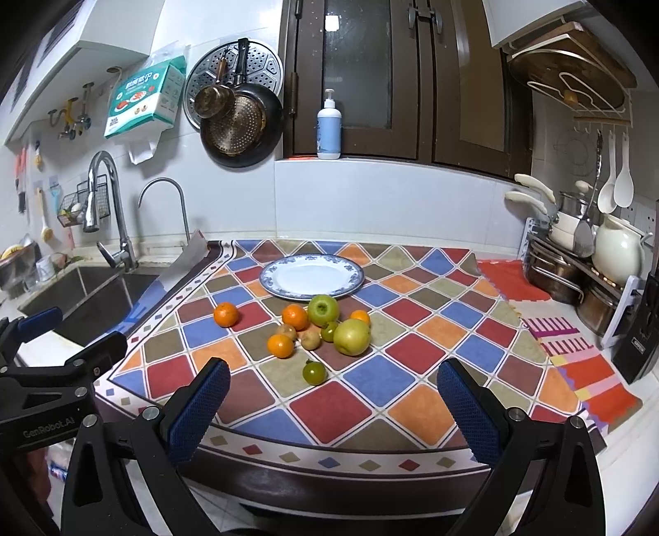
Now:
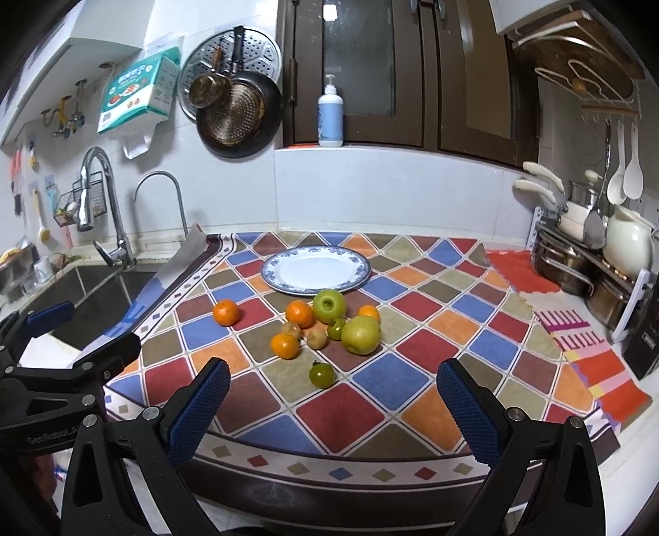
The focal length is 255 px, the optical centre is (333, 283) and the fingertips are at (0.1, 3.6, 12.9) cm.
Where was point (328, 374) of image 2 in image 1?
[320, 372]
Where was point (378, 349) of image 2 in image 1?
[367, 350]
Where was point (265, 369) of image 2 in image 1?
[261, 367]
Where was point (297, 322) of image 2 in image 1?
[293, 324]
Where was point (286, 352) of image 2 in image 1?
[281, 352]
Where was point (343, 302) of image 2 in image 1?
[336, 307]
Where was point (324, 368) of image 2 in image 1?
[316, 367]
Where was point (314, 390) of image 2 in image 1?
[307, 387]
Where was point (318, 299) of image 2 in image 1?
[312, 303]
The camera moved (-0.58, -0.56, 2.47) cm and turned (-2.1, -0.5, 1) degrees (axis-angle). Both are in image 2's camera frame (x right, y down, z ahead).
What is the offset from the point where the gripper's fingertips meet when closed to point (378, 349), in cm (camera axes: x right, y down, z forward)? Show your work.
Match in image 1: (367, 350)
Lens distortion: small
With the camera's turn undone = (367, 350) rotated by (2.1, 0.5, -1) degrees = (370, 340)
Parallax in y = 340 - 349 = -9 px, too small to triangulate
Depth by eye ≈ 32.9 cm
Right of the camera ≈ 6.0 cm
Down from the camera ≈ 8.8 cm
Offset = (right, down, depth) - fingertips = (6.0, 8.8, 32.9) - (0.1, 3.6, 12.9) = (5.9, 5.2, 20.0) cm
If I closed now, would that point be between the fingertips? no
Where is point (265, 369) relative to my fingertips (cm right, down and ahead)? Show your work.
Match in image 1: (261, 367)
Lens distortion: small
With the camera's turn undone = (261, 367) rotated by (2.1, 0.5, -1) degrees = (266, 358)
Parallax in y = 358 - 369 = -11 px
Pixels from centre = 358 - 283 = 75 px
Depth = (focal length * move down - pixels from centre * move ahead) / parallax = (255 * (-0.56) - 75 * 2.47) / (-11) = (-142.8 - 185.25) / (-11) = -328.05 / (-11) = 29.8 cm
Right of the camera ≈ -8.5 cm
Down from the camera ≈ 10.8 cm
Offset = (right, down, depth) - fingertips = (-8.5, 10.8, 29.8) - (0.1, 3.6, 12.9) = (-8.6, 7.2, 16.9) cm
If I closed now, would that point be between the fingertips? no
